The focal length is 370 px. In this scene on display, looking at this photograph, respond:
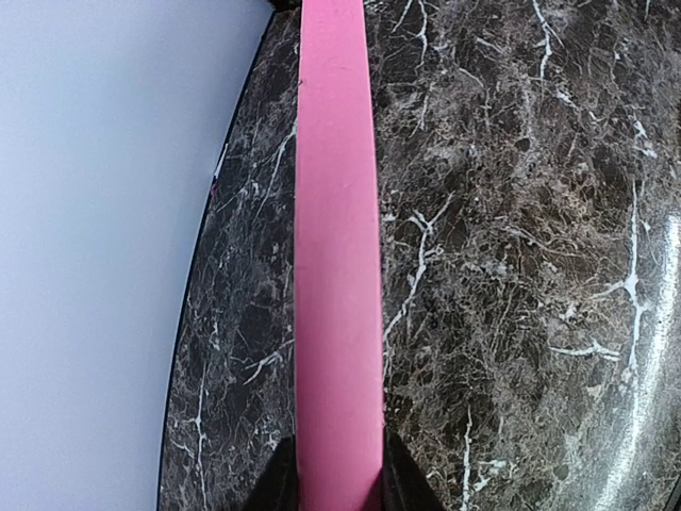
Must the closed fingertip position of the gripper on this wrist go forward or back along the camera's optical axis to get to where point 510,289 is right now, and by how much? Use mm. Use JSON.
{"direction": "forward", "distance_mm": 230}

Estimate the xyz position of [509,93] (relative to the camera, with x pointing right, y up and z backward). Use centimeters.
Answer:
(20.0, 18.3, -34.8)

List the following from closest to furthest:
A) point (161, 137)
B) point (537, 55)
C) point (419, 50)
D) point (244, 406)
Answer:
point (537, 55) < point (419, 50) < point (244, 406) < point (161, 137)

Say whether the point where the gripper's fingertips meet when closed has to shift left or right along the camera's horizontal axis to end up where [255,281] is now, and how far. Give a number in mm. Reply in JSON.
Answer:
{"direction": "left", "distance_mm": 106}

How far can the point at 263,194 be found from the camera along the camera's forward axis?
517mm

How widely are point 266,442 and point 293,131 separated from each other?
437 millimetres

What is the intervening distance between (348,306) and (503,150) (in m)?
0.340

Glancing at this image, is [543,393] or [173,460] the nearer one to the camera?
[543,393]

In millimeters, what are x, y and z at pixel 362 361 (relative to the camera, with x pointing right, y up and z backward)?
(7, -24, -80)

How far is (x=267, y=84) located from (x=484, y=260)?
0.449 m

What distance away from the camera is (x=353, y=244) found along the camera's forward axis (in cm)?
8.7

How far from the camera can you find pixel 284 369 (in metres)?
0.446

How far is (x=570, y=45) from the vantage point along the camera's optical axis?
31.1 cm

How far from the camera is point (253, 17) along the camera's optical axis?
60.4 cm

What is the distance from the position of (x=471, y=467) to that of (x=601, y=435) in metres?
0.133

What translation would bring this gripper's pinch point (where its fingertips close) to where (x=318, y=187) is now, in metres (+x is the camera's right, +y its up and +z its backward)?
(-0.006, 0.071, 0.002)

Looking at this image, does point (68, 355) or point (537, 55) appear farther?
point (68, 355)

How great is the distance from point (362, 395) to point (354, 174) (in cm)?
5.4

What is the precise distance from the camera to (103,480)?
1.589ft

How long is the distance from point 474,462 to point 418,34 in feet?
1.708

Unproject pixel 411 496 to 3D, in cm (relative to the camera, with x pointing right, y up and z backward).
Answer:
(1.8, -5.5, -7.0)

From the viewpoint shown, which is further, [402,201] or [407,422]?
[402,201]

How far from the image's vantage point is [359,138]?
94 millimetres

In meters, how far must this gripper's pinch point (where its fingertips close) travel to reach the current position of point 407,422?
0.296

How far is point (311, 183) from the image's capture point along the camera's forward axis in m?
0.091

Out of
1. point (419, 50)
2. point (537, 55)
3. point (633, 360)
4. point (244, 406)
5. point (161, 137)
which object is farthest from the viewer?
point (161, 137)

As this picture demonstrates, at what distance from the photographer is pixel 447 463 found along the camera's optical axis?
319 millimetres
